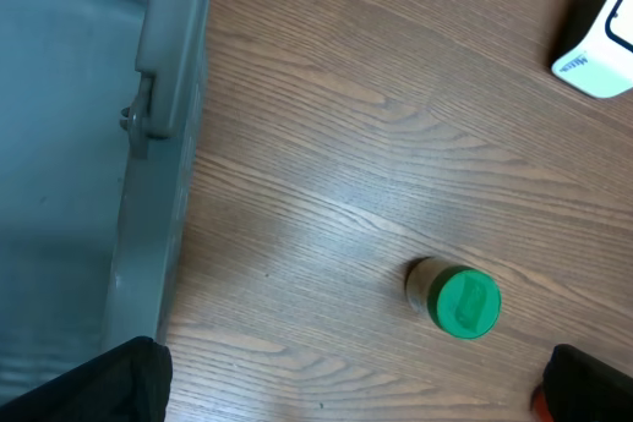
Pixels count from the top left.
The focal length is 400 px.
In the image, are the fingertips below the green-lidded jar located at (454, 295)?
Yes

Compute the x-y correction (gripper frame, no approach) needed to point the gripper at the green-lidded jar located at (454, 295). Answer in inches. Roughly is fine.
Right 4 inches / down 6 inches

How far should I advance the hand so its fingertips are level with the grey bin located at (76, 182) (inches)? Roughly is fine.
Approximately 10 inches

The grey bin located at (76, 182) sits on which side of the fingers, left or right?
Left

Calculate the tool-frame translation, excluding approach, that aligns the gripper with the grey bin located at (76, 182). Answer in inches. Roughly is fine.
Left 10 inches / down 2 inches

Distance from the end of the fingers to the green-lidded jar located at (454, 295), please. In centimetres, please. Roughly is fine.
Approximately 28 centimetres

